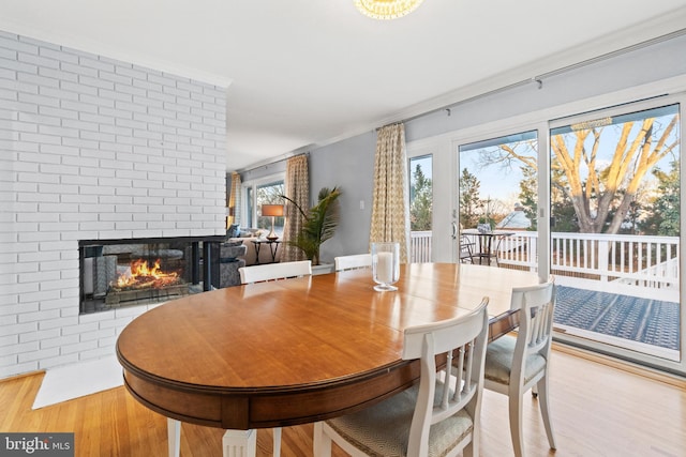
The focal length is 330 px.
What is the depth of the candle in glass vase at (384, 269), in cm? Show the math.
Edge pixels: (385, 241), (385, 291)
Physical size ≈ 25.0 cm
Apparent size = 291 - 241 = 50 px
Distance = focal length × physical size / apparent size = 330 × 25.0 / 50 = 165.0 cm
